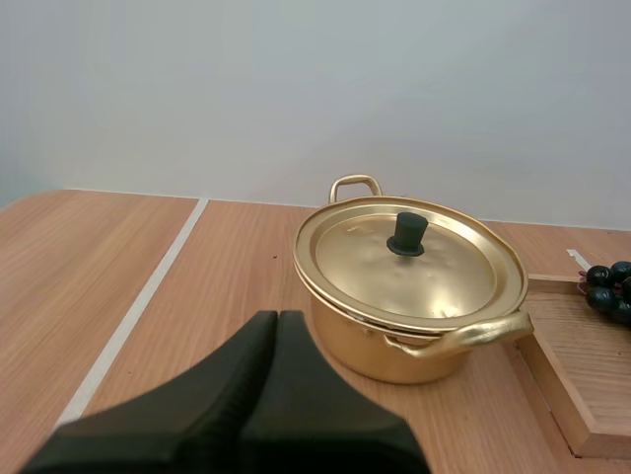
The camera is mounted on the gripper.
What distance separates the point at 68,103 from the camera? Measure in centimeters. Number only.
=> 43.8
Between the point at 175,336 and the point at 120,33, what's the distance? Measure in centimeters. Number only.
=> 32.2
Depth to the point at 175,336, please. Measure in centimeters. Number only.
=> 29.8
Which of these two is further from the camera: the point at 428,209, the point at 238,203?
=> point at 238,203
